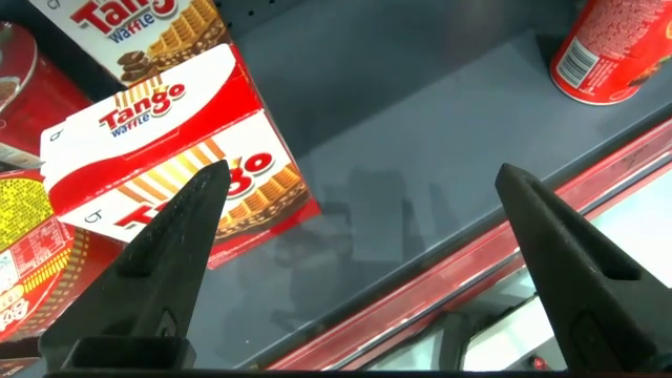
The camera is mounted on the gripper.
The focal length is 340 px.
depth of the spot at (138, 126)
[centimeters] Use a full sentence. Relative to the camera, the spot at (138, 126) sits at a depth of 15.0 centimeters.
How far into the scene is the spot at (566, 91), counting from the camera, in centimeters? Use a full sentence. The spot at (566, 91) is at a depth of 27.3 centimeters.
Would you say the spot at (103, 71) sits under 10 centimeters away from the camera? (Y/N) N.
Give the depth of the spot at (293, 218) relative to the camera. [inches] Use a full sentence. The z-distance from the camera to the spot at (293, 218) is 10.2 inches.
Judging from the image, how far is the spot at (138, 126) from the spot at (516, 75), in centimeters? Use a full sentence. From the spot at (138, 126) to the spot at (516, 75) it is 29.3 centimeters.
